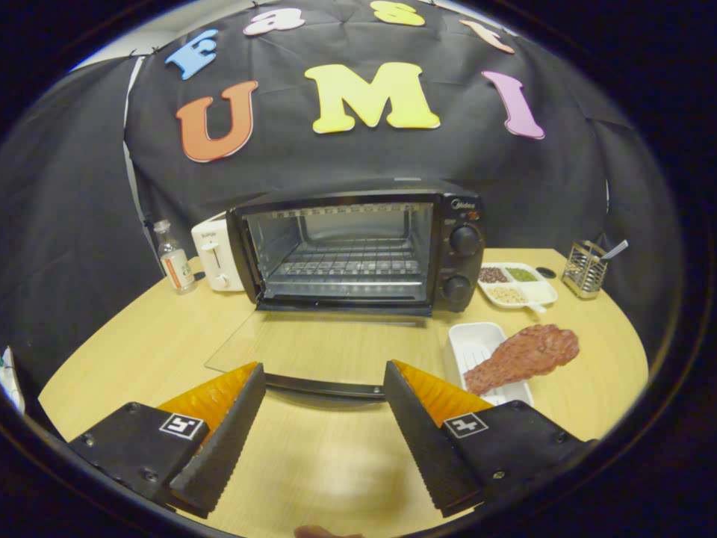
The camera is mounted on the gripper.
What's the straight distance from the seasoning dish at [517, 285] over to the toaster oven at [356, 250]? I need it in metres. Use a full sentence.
distance from the seasoning dish at [517, 285] to the toaster oven at [356, 250] is roughly 0.329 meters
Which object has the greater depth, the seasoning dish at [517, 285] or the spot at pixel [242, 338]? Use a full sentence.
Comparing how far the seasoning dish at [517, 285] and the spot at pixel [242, 338] are from the camera, the farther is the seasoning dish at [517, 285].
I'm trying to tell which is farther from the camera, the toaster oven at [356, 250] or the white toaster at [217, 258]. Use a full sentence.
Of the toaster oven at [356, 250] and the white toaster at [217, 258], the one farther from the camera is the toaster oven.
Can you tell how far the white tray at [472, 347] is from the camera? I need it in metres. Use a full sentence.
The camera sees the white tray at [472, 347] at a depth of 0.263 meters.
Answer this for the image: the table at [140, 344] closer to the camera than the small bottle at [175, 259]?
Yes
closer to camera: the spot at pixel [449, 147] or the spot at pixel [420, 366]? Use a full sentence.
Between the spot at pixel [449, 147] and the spot at pixel [420, 366], the one closer to the camera is the spot at pixel [420, 366].
